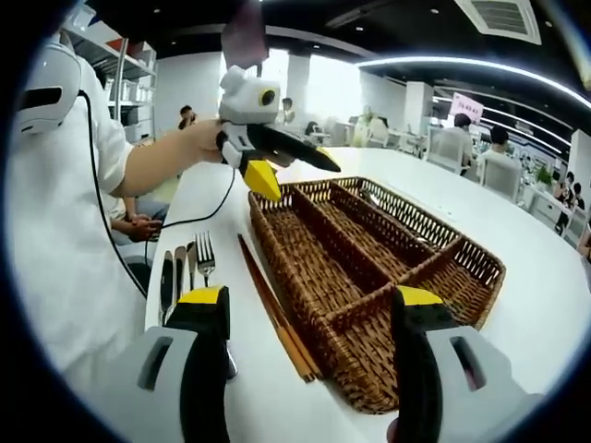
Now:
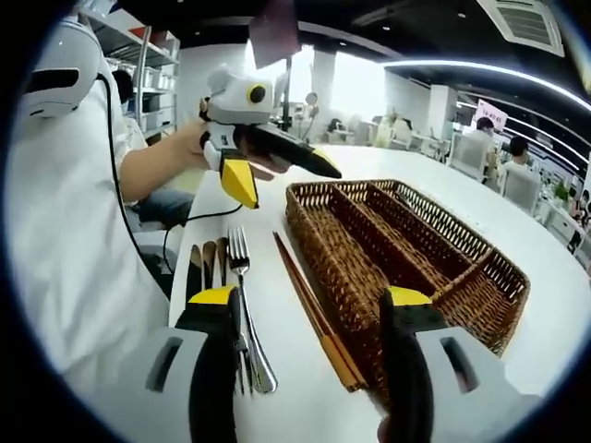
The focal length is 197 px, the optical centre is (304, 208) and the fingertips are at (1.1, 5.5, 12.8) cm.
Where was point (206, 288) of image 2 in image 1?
[177, 290]
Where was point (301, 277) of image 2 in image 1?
[261, 274]
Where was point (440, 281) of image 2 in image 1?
[404, 271]
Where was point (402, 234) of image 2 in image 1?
[364, 229]
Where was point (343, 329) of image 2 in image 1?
[297, 320]
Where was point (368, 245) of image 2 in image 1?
[327, 241]
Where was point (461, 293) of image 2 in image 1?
[427, 283]
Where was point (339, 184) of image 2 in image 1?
[300, 185]
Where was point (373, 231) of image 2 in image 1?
[330, 227]
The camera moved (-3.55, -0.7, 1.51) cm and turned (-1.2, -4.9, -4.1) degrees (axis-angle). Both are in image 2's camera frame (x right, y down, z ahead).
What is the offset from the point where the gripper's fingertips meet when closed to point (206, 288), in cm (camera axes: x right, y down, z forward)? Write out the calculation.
In image 1: (177, 290)
Lens distortion: too large to triangulate
Estimated depth ~ 18.8 cm
Right of the camera ~ -11.1 cm
Down from the camera ~ 9.1 cm
Offset = (right, down, depth) - fingertips = (-11.1, 9.1, 18.8) - (1.1, 5.5, 12.8) = (-12.2, 3.6, 6.0) cm
Between the fingers? no
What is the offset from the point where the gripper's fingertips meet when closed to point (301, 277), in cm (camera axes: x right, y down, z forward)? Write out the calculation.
In image 1: (261, 274)
Lens distortion: too large to triangulate
Estimated depth ~ 22.0 cm
Right of the camera ~ -0.4 cm
Down from the camera ~ 8.1 cm
Offset = (right, down, depth) - fingertips = (-0.4, 8.1, 22.0) - (1.1, 5.5, 12.8) = (-1.5, 2.6, 9.2) cm
Between the fingers? no
